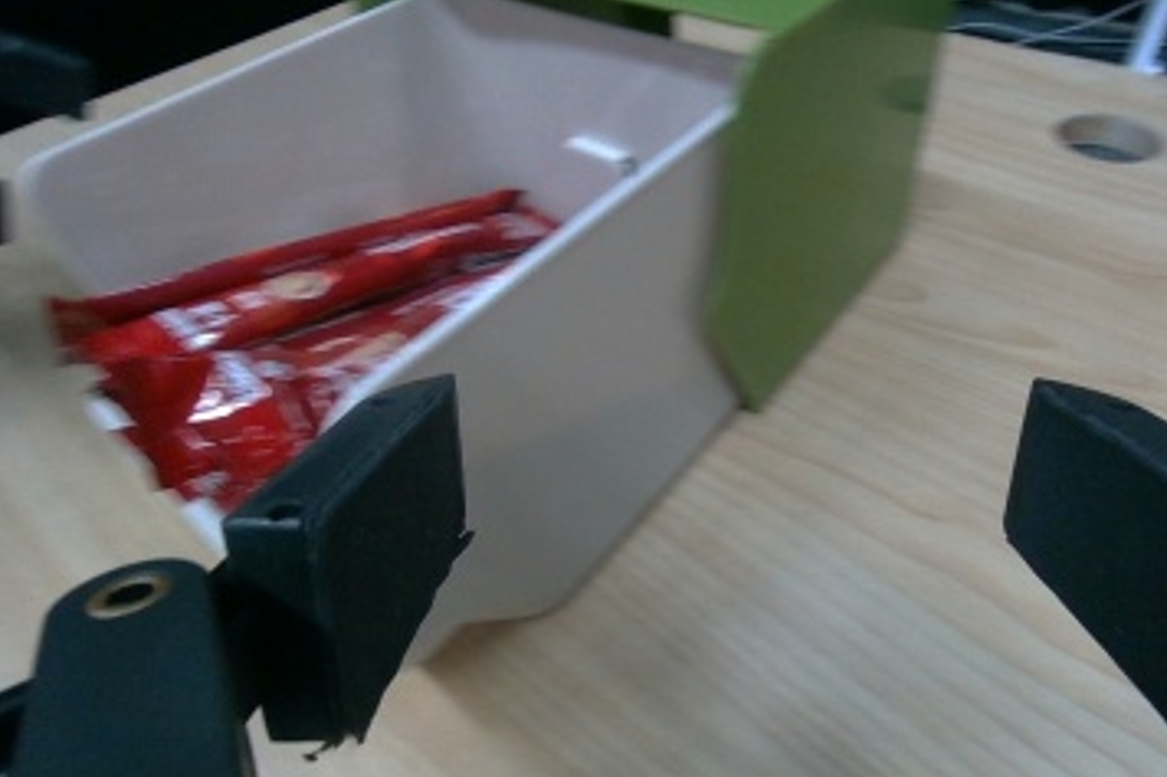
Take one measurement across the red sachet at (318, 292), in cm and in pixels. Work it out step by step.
Physical size ≈ 14.0 cm
Endpoints: (97, 361), (545, 223)
Apparent size = √((545 − 97)² + (361 − 223)²) = 469 px
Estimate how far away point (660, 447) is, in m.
0.21
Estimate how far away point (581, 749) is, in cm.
17.7
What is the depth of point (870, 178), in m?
0.24
